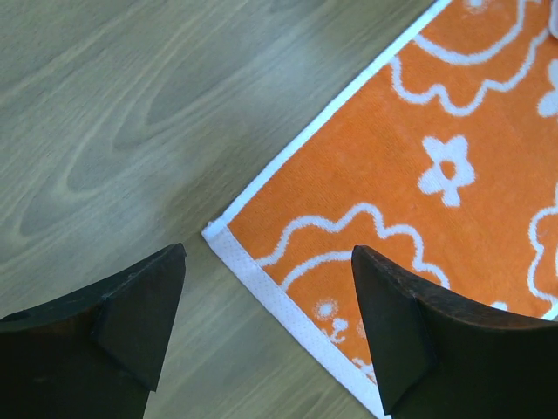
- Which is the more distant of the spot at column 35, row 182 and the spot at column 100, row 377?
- the spot at column 35, row 182
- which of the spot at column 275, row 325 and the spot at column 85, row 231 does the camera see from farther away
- the spot at column 275, row 325
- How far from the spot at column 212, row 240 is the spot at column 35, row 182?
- 4.0 inches
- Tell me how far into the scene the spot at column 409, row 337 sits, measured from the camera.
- 3.4 inches
